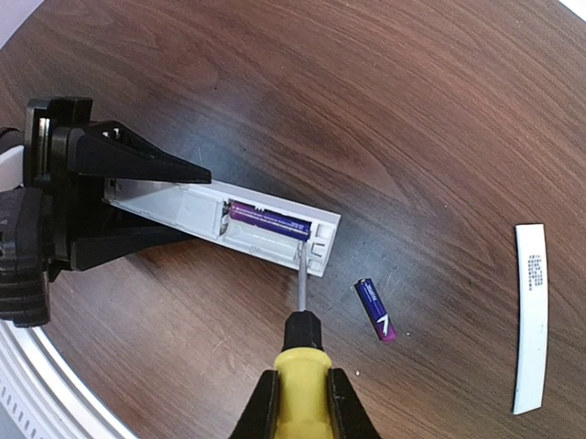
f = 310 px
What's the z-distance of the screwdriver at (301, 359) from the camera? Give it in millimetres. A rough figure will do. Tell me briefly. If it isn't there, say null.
88 mm or so.
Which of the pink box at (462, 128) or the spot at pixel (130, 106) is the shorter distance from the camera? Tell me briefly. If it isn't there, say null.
null
